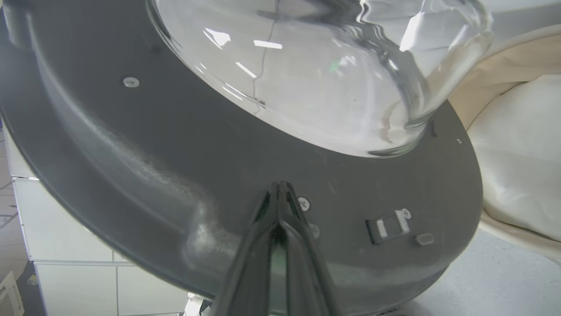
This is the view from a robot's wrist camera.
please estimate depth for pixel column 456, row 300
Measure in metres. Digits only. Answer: 0.404
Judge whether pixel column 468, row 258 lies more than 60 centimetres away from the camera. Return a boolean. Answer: false
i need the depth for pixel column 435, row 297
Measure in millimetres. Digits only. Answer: 437
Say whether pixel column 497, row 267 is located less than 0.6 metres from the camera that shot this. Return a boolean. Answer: true
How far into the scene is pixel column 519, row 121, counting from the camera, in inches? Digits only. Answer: 11.6
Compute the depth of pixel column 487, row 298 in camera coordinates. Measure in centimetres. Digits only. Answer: 36.7
